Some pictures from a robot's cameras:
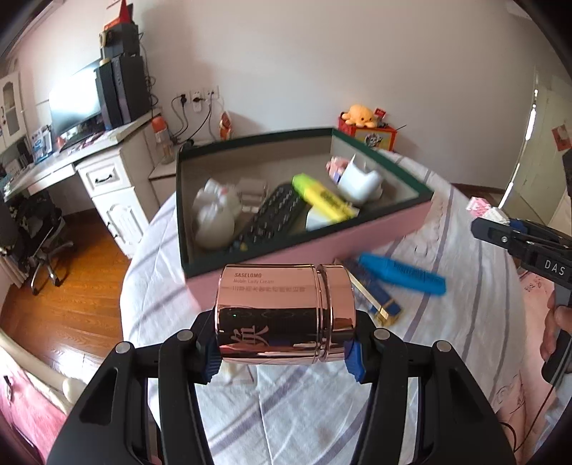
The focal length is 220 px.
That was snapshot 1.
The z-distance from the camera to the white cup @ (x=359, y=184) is 250 millimetres.
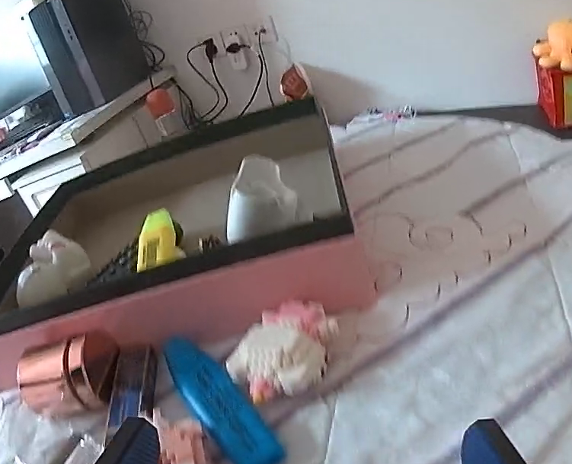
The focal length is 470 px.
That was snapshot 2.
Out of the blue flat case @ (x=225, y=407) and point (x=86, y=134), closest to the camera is the blue flat case @ (x=225, y=407).
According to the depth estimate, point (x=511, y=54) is 1172 millimetres from the camera.
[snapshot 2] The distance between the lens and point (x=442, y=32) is 1201 millimetres.
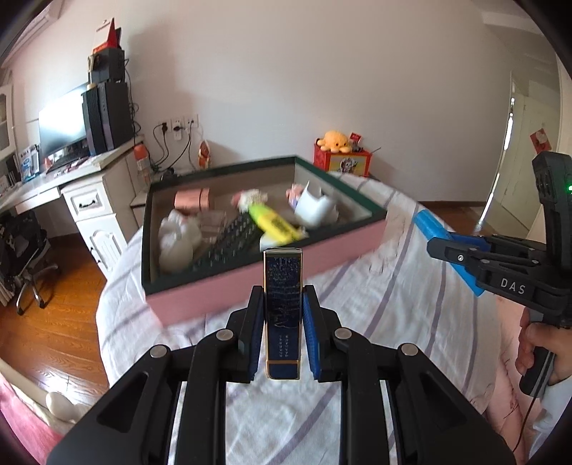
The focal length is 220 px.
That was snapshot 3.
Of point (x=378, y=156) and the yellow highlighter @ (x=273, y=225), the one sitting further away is point (x=378, y=156).
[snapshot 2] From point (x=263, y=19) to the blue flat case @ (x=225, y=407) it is 1330 millimetres.
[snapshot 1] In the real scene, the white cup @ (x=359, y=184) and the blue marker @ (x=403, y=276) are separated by 121 millimetres, point to point.
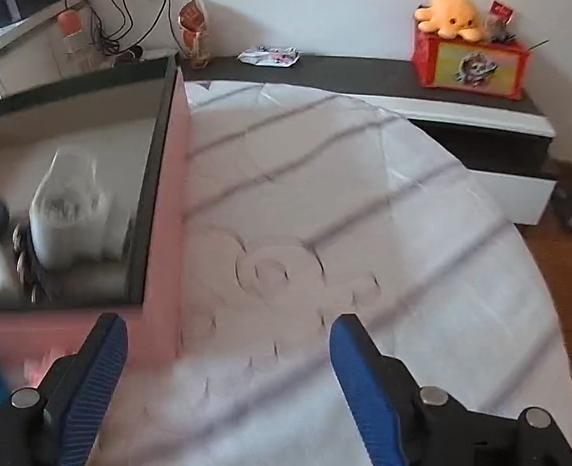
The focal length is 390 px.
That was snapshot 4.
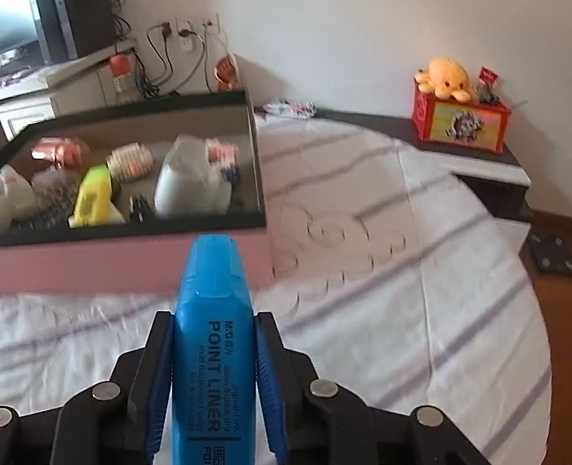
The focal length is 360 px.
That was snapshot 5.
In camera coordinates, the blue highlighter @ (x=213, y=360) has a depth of 98 millimetres.
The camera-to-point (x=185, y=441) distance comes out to 86 millimetres.
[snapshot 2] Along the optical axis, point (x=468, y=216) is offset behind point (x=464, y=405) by 115 millimetres.
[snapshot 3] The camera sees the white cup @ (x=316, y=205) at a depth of 276 millimetres.
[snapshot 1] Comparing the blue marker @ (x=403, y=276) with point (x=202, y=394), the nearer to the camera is point (x=202, y=394).
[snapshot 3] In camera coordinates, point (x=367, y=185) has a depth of 446 millimetres.
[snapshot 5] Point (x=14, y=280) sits 205 millimetres from the camera.
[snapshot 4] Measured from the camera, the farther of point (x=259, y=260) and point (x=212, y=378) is point (x=259, y=260).
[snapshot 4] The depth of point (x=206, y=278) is 202 millimetres.
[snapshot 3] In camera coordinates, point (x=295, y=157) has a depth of 415 millimetres.
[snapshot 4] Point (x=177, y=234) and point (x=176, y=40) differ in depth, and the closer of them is point (x=177, y=234).
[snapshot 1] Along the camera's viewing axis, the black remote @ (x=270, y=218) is 236 millimetres out.
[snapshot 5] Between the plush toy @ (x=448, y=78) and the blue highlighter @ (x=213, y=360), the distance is 1177 millimetres.
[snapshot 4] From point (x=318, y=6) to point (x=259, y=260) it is 1134 millimetres.
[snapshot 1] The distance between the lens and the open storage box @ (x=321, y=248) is 184 millimetres.
